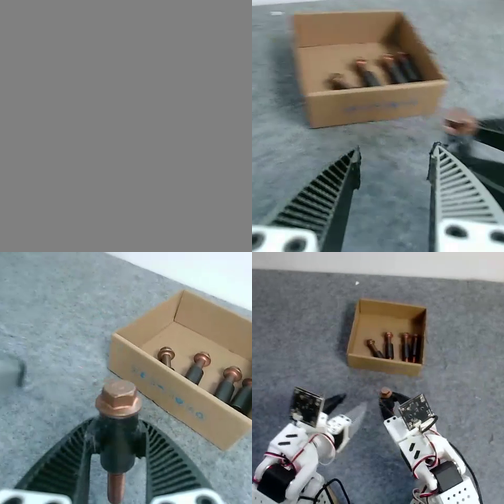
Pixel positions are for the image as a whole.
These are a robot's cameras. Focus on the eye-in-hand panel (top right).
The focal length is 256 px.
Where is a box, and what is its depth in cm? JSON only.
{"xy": [365, 107], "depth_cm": 27.3}
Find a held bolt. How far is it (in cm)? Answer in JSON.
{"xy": [457, 124], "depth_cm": 15.7}
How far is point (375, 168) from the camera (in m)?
0.259
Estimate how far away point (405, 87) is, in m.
0.267
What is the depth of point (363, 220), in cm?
22.6
